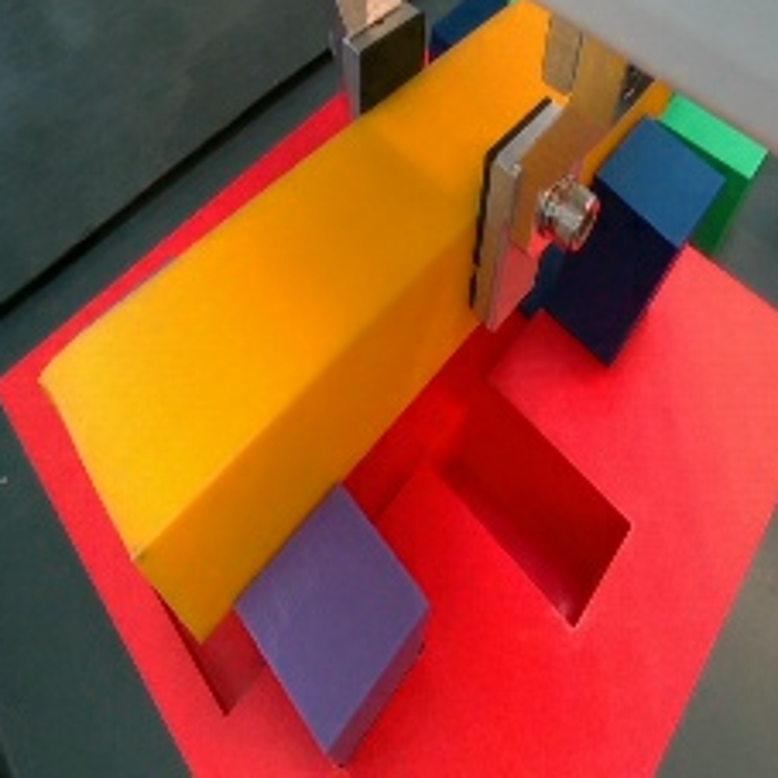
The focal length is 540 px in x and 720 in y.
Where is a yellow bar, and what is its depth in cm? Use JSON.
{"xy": [210, 409], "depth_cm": 9.3}
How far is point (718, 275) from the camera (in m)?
0.217
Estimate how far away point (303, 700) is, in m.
0.103
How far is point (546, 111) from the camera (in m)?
0.110
